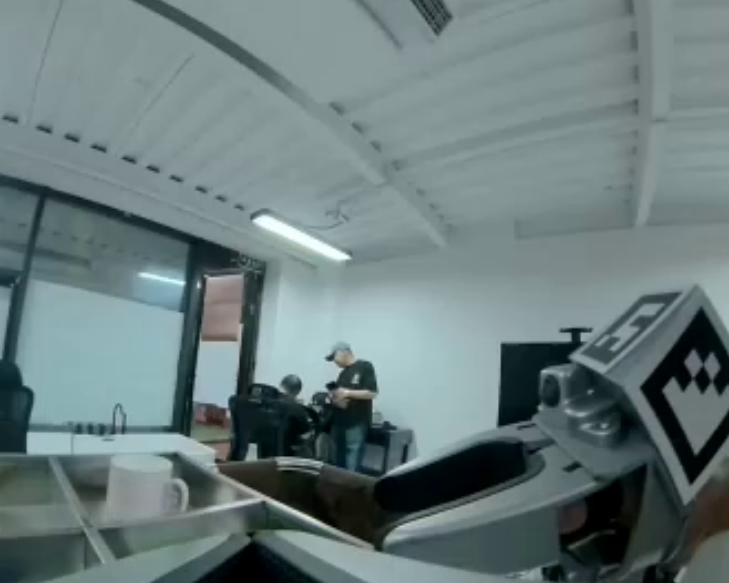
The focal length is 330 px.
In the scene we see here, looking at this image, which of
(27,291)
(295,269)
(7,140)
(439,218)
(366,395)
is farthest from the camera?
(295,269)

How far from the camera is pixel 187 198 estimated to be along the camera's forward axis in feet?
8.607

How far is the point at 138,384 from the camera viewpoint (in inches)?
92.79

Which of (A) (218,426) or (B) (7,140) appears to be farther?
(A) (218,426)

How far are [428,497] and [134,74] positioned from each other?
7.455ft

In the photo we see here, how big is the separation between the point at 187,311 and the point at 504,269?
9.922 ft

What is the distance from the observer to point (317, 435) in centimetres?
313.3

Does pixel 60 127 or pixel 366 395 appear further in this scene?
pixel 366 395

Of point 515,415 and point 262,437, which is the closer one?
point 262,437

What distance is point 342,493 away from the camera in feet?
2.010

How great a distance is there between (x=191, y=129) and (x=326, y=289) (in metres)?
2.408

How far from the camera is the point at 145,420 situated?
235.0 centimetres

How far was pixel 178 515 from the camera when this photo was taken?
0.759 ft

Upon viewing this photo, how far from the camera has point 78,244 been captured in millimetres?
2067

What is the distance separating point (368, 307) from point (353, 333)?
34.2cm

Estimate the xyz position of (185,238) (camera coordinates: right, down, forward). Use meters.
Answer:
(-1.695, -0.580, 2.954)

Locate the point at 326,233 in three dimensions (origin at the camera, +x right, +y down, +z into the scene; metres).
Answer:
(-0.386, -0.625, 3.679)

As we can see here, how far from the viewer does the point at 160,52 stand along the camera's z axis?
1396 mm

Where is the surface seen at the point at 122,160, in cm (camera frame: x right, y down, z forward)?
(-179.7, -114.4, 214.9)

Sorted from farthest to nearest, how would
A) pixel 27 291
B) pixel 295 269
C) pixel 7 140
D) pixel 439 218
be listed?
pixel 295 269
pixel 439 218
pixel 27 291
pixel 7 140

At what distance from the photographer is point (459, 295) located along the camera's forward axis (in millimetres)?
3422

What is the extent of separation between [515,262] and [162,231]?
3.289 m

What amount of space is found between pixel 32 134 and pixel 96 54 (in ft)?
3.207
